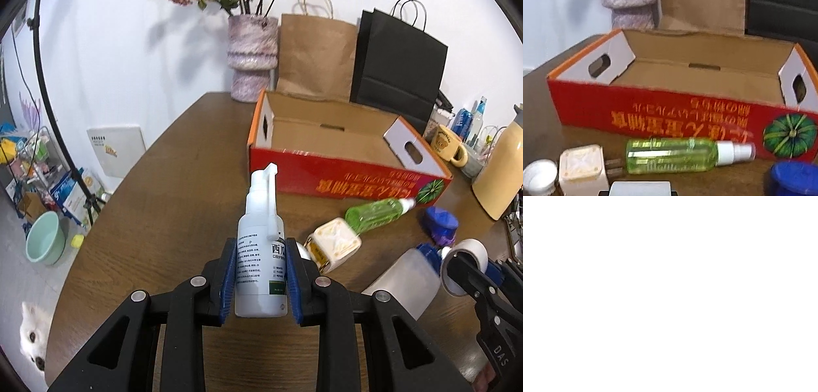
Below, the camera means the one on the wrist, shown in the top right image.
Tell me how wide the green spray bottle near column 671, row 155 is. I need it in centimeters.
The green spray bottle near column 671, row 155: about 3.3 centimeters.
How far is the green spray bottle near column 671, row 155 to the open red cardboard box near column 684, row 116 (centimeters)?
Roughly 4.6 centimeters.
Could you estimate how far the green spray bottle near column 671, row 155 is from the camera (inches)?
Depth: 9.4 inches.
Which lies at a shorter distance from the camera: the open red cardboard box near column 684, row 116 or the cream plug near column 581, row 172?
That's the cream plug.
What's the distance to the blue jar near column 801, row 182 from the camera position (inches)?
That's 7.2 inches.
